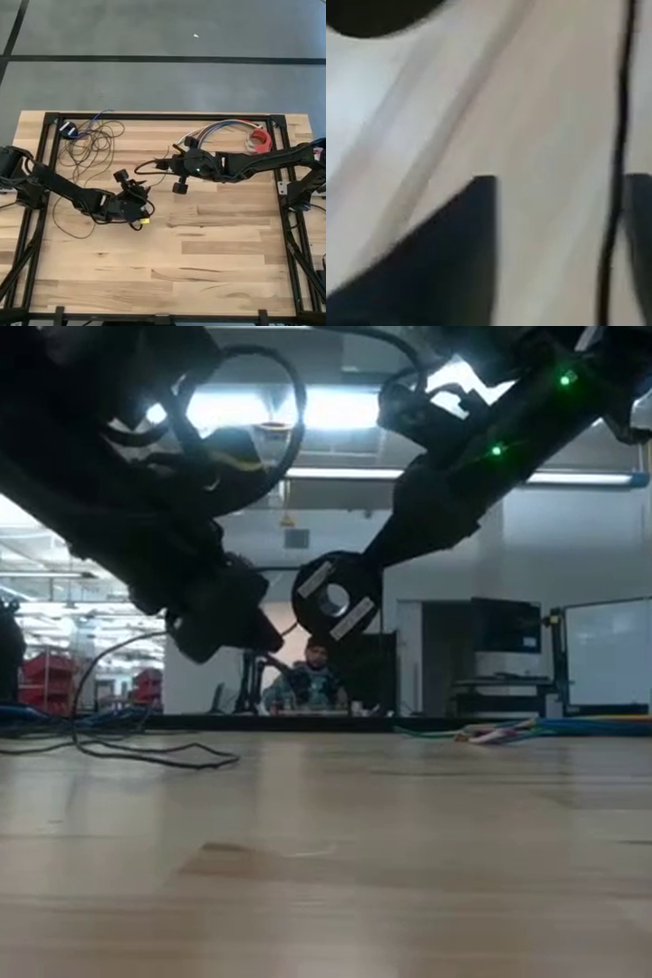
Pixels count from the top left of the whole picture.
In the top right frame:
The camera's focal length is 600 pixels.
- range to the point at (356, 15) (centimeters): 12
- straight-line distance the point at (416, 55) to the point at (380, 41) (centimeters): 4
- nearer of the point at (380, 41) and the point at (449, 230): point at (449, 230)
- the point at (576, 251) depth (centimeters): 20
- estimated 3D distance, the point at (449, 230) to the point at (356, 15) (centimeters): 6
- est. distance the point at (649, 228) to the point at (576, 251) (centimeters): 11
